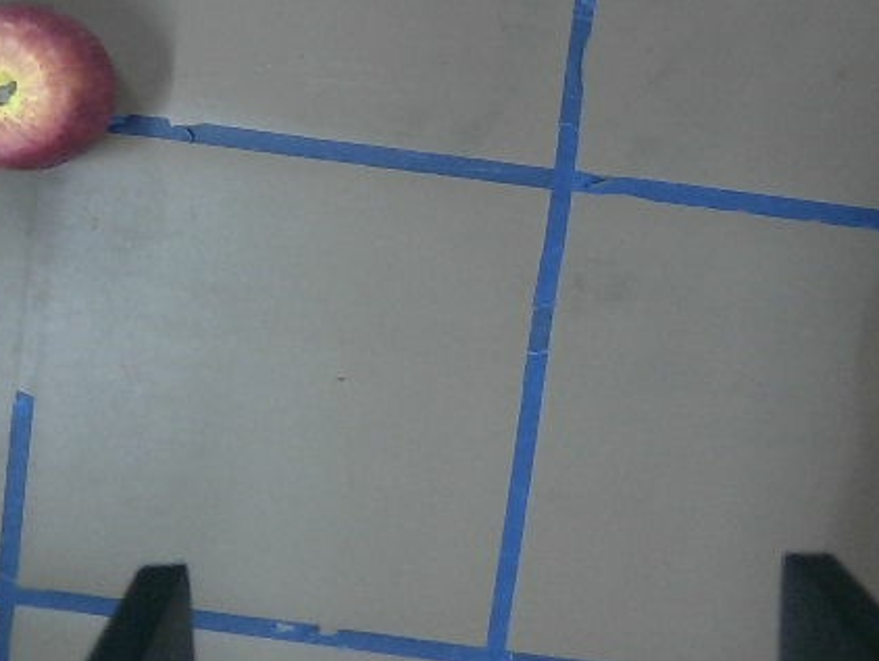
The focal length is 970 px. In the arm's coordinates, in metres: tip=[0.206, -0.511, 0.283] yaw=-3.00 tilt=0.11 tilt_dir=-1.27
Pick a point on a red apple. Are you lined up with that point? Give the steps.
Red apple: pixel (17, 86)
Going straight down, the gripper lands at: (448, 351)
Error right in the picture ≈ -0.177 m
Error up in the picture ≈ 0.123 m
Picture right, in the arm's axes = (cos(yaw), sin(yaw)) = (cos(-3.00), sin(-3.00)) = (-0.990, -0.141)
Picture up, in the arm's axes = (-sin(yaw), cos(yaw)) = (0.141, -0.990)
Move = error right × picture right + error up × picture up = -0.177 × (-0.990, -0.141) + 0.123 × (0.141, -0.990) = (0.193, -0.097) m
Goal = tip + move = (0.206, -0.511) + (0.193, -0.097) = (0.399, -0.608) m
Length of the move = √(0.193² + (-0.097)²) = 0.216 m
Lined up (within 0.02 m)? 0.216 ≥ 0.02, so no
